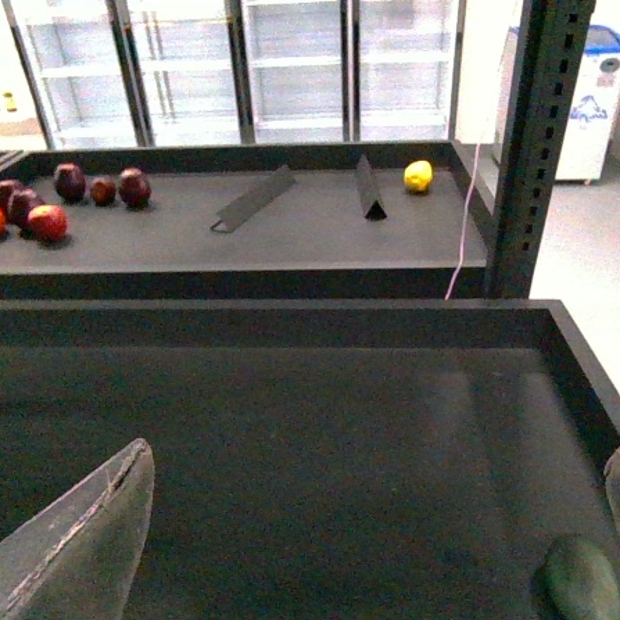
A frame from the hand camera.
Question: In this camera frame, is the green fruit at (584, 594) above or below where the gripper is pointing, i.e. should it move up or down?
A: down
B: up
Answer: A

Question: After a 400 millimetres push forward along its pointing axis, is the end effector still shy of the green fruit at (584, 594)?
A: Yes
B: No
Answer: B

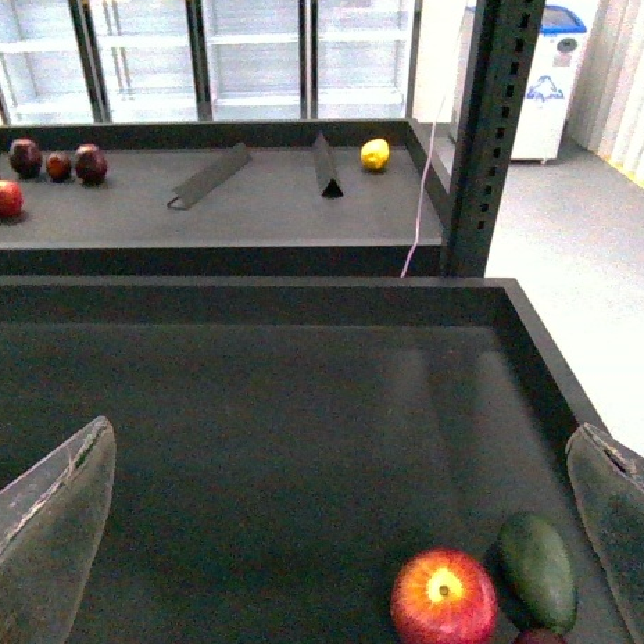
Question: In this camera frame, is the dark green fruit above or below where the gripper is pointing, i.e. should it move up or down?
A: down
B: up
Answer: A

Question: After a 90 millimetres push forward along its pointing axis, is the end effector still shy of the dark green fruit?
A: Yes
B: No
Answer: A

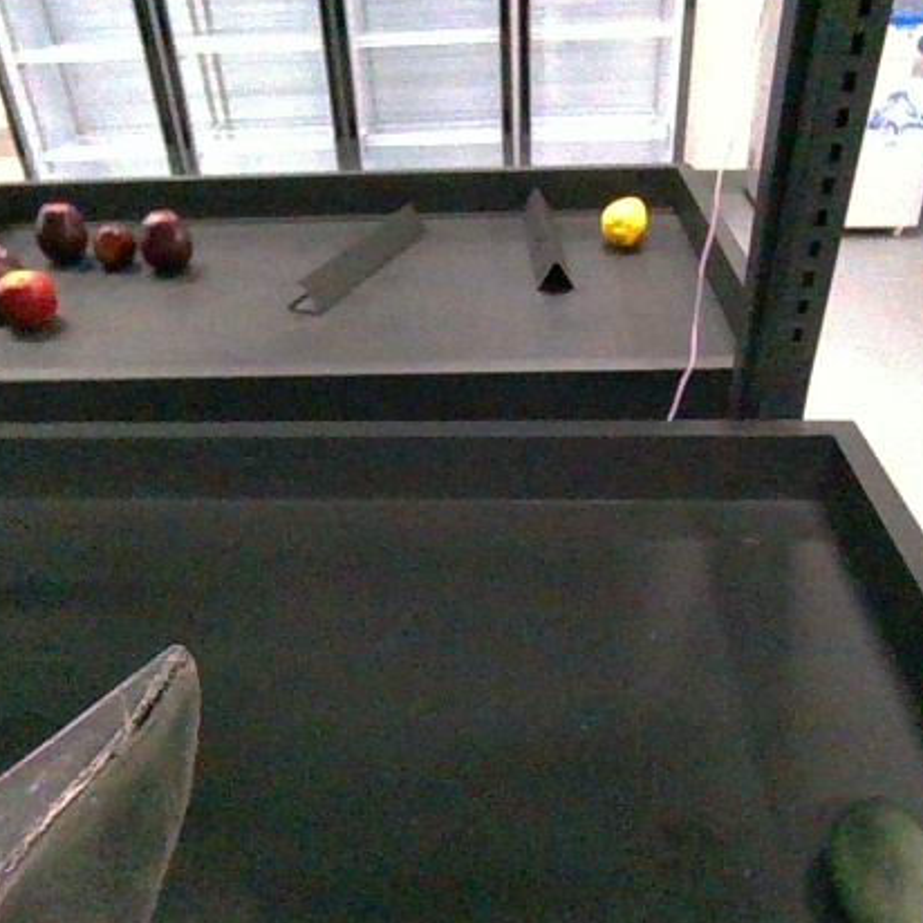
Question: In this camera frame, is the green oval fruit above or below where the gripper is pointing, i.e. should it move up or down?
A: up
B: down
Answer: B

Question: After a 500 millimetres push forward along its pointing axis, is the end effector still shy of the green oval fruit?
A: Yes
B: No
Answer: B

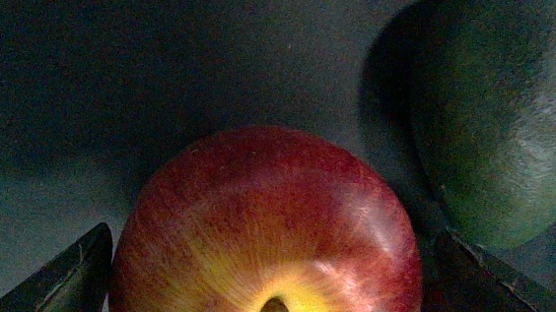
Question: In this camera frame, is the dark green rounded fruit above or below where the gripper is pointing, i.e. should it move up or down?
A: down
B: up
Answer: B

Question: After a 60 millimetres push forward along its pointing axis, is the end effector still shy of the dark green rounded fruit?
A: Yes
B: No
Answer: B

